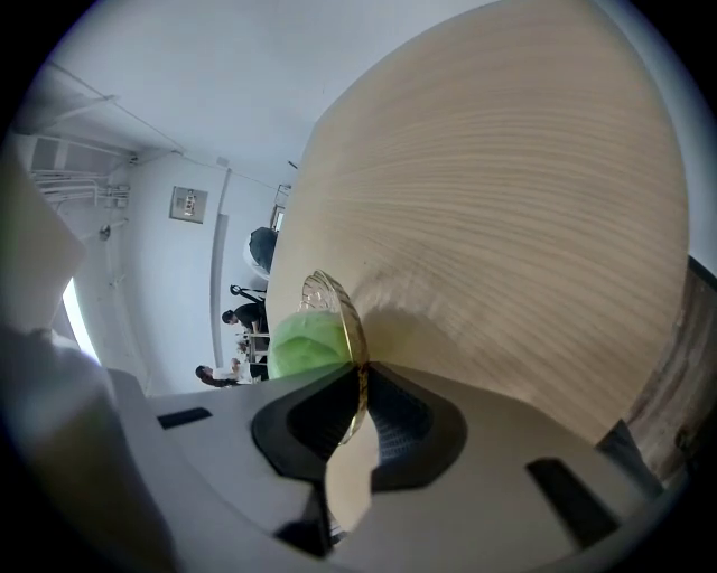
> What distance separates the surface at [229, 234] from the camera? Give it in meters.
Close to 2.159 m.
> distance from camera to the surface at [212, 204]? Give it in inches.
Depth: 72.4 in.
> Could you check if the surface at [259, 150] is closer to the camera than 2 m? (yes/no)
Yes
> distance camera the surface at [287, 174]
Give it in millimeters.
Roughly 1697 mm.
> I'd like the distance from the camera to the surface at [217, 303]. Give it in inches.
Approximately 95.7 in.
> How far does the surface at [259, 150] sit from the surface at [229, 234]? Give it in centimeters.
About 160.2 cm, straight-line.
